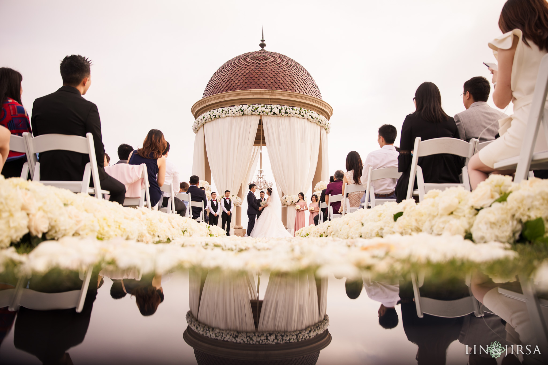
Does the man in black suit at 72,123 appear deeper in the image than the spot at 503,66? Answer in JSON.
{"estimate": true}

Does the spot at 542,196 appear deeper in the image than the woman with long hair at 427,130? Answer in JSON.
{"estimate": false}

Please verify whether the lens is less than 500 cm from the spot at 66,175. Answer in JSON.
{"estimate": true}

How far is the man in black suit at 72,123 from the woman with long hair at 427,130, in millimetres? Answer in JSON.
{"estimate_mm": 2406}

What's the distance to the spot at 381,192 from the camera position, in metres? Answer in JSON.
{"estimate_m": 3.195}

